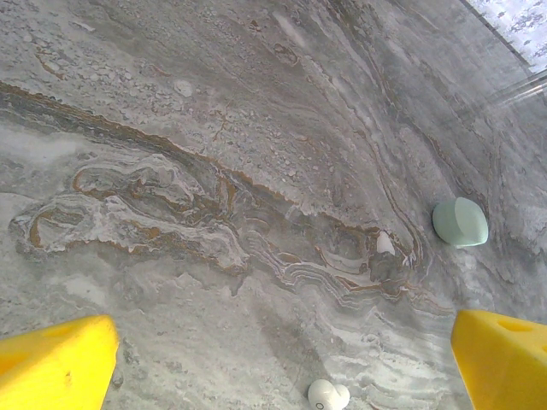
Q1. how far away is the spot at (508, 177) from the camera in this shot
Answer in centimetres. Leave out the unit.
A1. 45.2

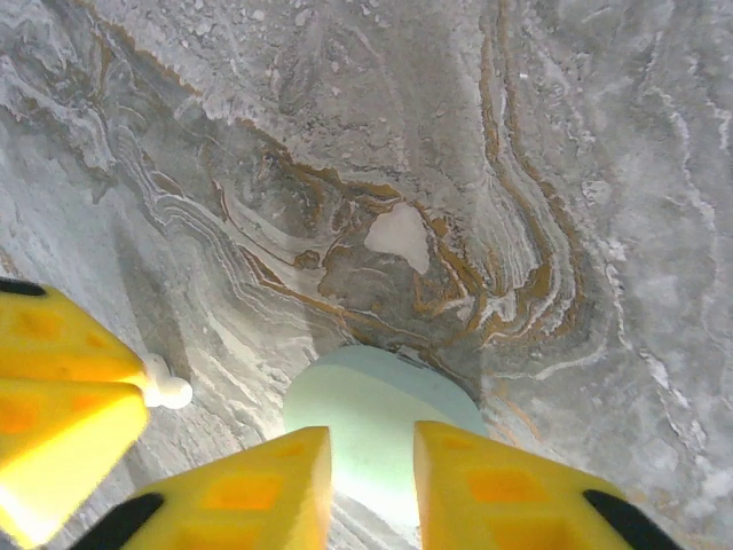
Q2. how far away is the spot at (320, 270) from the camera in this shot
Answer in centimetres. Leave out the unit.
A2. 14.8

